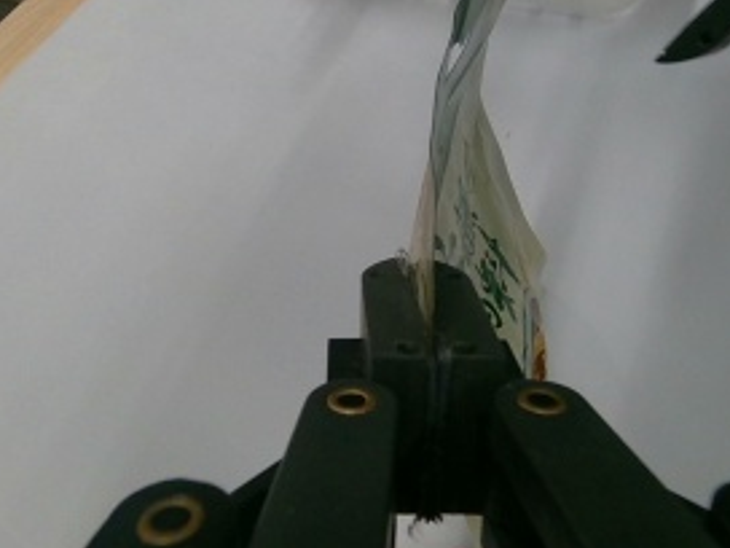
<question>Tell me how far it is between the surface at x=14, y=527 and the surface at x=422, y=382. No need to be exact. Tell me briefly.</question>
<answer>Around 23 cm.</answer>
<question>Would you say the surface at x=615, y=468 or the surface at x=148, y=138 is farther from the camera? Answer in a sentence.</question>
<answer>The surface at x=148, y=138 is the farther one.</answer>
<question>The surface at x=318, y=192 — depth? No need to be exact. Tell me briefly.</question>
<answer>Close to 30 cm.</answer>
<question>Okay, the surface at x=422, y=382 versus the surface at x=106, y=36: which one's closer to the camera? Tell me briefly.</question>
<answer>The surface at x=422, y=382, I think.</answer>
<question>Estimate the distance from the camera to the surface at x=197, y=92. No need to be exact. Tell me briefly.</question>
<answer>Looks like 35 cm.</answer>
<question>Please compute the straight-line distance between the surface at x=197, y=92 and the surface at x=318, y=192. No need to be exact. Answer in a sentence.</question>
<answer>They're about 12 cm apart.</answer>
